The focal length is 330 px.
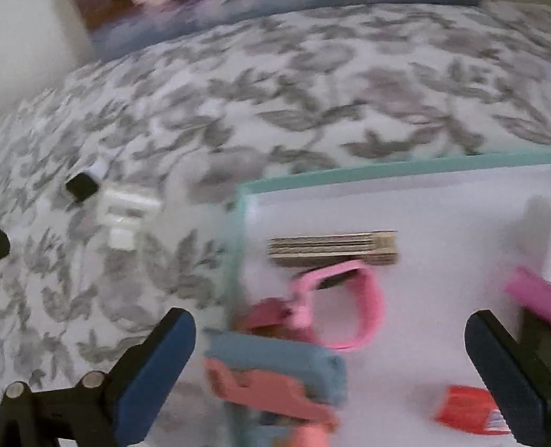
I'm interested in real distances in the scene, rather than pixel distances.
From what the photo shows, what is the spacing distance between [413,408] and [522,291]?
9.2 centimetres

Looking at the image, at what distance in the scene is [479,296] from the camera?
6.75 inches

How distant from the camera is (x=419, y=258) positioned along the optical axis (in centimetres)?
19.4

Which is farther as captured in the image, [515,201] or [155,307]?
[155,307]

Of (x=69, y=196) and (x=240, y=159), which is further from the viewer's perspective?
(x=69, y=196)

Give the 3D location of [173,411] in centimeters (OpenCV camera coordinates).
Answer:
(-7.8, 13.3, 19.7)

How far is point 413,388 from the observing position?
0.531 ft

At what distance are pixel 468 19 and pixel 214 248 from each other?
387 mm

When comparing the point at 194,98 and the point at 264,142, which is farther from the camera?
the point at 194,98

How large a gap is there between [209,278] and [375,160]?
152 mm

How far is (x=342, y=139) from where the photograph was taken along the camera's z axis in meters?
0.251

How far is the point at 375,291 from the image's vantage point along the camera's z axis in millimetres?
183

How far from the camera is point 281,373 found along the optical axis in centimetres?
13.5

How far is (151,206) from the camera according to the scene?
249 millimetres

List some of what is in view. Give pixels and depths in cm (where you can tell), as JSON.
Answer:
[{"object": "red packet", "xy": [469, 411], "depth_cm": 12.9}, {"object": "pink band", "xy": [348, 303]}]

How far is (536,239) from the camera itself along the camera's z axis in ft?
0.480

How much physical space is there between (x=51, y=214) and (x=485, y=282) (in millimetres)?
433

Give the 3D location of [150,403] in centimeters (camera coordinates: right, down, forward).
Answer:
(-3.7, 5.0, 7.6)
